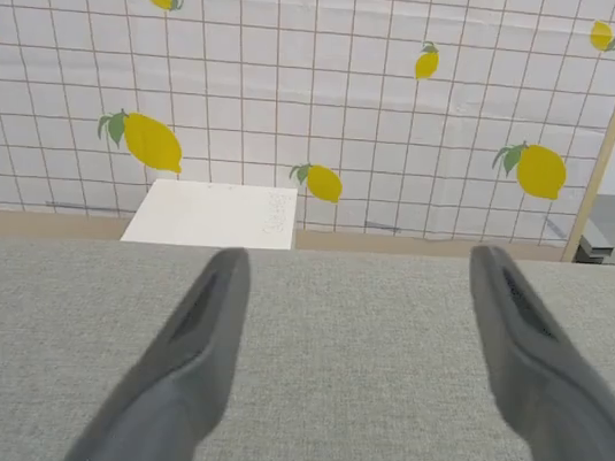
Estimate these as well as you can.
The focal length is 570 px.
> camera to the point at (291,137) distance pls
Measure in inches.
32.8 inches
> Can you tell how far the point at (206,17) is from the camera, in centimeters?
74.3 centimeters
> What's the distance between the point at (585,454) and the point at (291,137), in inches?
31.0 inches
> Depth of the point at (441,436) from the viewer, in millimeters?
238 millimeters
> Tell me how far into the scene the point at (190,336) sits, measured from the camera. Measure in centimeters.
8.7 centimeters
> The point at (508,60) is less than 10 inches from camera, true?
no
